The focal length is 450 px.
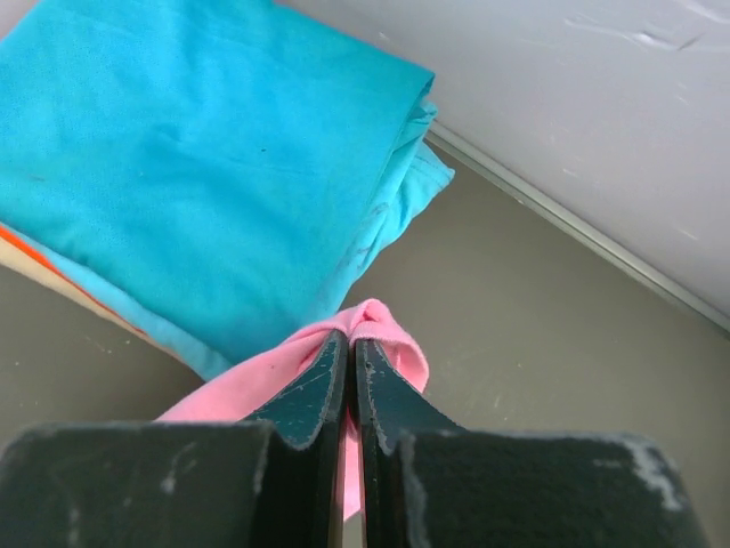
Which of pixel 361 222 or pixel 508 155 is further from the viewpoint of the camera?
pixel 508 155

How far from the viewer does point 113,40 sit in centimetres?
24.8

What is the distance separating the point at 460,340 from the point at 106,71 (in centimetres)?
26.2

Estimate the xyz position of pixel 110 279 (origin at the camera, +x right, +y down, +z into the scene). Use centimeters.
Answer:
(-12.5, 0.1, 21.8)

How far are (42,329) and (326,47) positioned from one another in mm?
252

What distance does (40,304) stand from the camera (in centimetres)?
28.5

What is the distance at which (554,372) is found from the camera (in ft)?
0.96

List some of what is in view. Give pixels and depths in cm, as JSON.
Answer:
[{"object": "folded turquoise t-shirt", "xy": [194, 160], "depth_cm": 24.3}]

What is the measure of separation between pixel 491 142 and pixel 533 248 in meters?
0.09

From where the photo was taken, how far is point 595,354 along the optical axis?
0.30m

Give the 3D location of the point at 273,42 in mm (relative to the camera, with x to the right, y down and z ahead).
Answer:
(-56, -142, 268)

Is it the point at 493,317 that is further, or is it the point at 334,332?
the point at 493,317

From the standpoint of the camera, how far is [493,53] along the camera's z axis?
0.27m

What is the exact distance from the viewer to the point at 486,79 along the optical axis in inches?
11.53

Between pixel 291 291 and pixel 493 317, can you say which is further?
pixel 493 317

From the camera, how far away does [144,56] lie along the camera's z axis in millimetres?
249

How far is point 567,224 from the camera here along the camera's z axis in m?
0.32

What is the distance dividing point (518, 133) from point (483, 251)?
8.6cm
